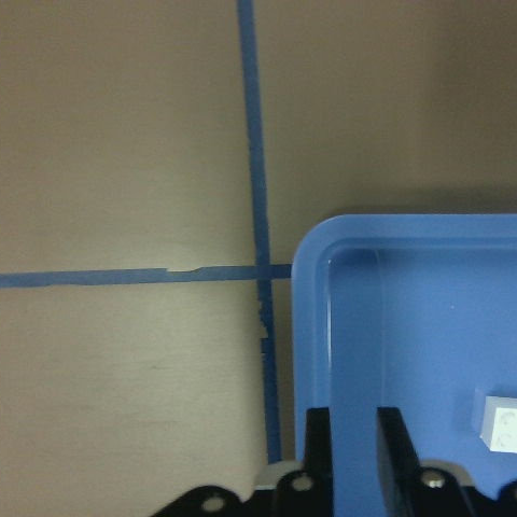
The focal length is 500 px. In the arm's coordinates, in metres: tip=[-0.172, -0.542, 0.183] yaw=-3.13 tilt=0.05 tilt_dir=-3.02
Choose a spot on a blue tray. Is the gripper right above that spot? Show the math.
Blue tray: at (427, 315)
Where the gripper would land: (323, 322)
Offset right in the image ≈ 0.072 m
Offset up in the image ≈ -0.002 m
Image right, in the arm's axes = (cos(yaw), sin(yaw)) = (cos(-3.13), sin(-3.13)) = (-1.000, -0.012)
Image up, in the arm's axes = (-sin(yaw), cos(yaw)) = (0.012, -1.000)
Move = offset right × image right + offset up × image up = 0.072 × (-1.000, -0.012) + (-0.002) × (0.012, -1.000) = (-0.072, 0.001) m
Goal = tip + move = (-0.172, -0.542) + (-0.072, 0.001) = (-0.244, -0.541) m
Length of the move = √((-0.072)² + 0.001²) = 0.072 m
Lined up (within 0.02 m)? 0.072 ≥ 0.02, so no
